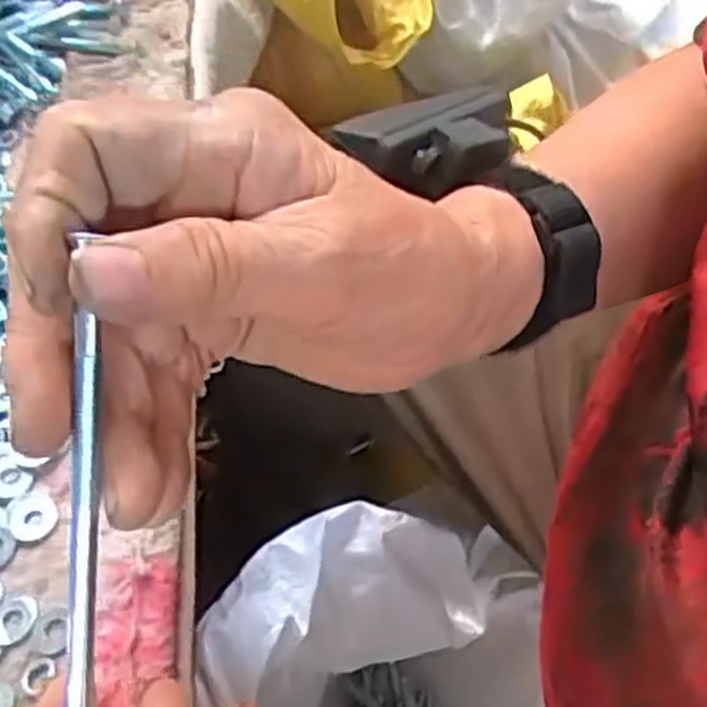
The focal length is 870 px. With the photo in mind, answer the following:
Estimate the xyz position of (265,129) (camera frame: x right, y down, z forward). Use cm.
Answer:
(-2.1, -5.5, 22.1)

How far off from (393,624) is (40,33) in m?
0.424

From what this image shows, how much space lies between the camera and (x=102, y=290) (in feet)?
0.671

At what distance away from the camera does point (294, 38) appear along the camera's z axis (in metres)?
0.675

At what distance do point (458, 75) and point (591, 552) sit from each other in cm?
55.5

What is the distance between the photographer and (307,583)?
1.641 feet

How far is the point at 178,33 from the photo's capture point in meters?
0.558

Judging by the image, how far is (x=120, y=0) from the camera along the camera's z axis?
58.1 cm

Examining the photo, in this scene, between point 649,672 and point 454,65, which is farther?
point 454,65

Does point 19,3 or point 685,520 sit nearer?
point 685,520

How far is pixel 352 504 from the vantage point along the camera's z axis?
1.699 ft

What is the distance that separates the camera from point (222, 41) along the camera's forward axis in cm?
62.3

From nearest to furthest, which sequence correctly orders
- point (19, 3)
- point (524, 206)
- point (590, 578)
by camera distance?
point (524, 206) < point (590, 578) < point (19, 3)

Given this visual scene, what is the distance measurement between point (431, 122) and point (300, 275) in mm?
627

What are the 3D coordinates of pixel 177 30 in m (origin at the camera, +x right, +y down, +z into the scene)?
(-0.106, -0.198, 0.558)

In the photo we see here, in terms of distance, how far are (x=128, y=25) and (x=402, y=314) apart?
1.375 feet

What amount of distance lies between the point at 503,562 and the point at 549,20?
49.1 centimetres

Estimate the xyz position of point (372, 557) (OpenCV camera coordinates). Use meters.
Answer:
(0.012, 0.122, 0.521)

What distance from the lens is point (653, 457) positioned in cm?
30.8

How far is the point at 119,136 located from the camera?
0.697 ft

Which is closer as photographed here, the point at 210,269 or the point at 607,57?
the point at 210,269

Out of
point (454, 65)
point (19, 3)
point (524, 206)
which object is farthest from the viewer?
point (454, 65)

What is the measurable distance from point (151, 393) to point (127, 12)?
0.415 m
